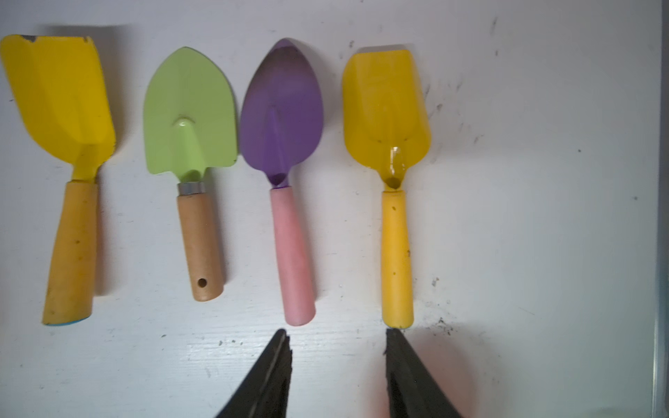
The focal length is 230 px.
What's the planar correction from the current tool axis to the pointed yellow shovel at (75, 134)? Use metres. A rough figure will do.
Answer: 0.21 metres to the left; 0.05 metres up
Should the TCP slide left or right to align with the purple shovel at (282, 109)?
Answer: left
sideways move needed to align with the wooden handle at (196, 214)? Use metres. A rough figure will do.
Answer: 0.11 metres to the left
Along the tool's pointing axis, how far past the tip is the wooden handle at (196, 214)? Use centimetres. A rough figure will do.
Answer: 9 centimetres
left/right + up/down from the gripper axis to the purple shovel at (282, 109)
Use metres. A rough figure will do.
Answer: 0.04 metres to the left; 0.07 metres up
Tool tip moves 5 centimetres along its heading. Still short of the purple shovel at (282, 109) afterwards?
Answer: yes
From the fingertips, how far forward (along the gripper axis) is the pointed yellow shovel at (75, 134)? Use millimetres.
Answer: 125 millimetres
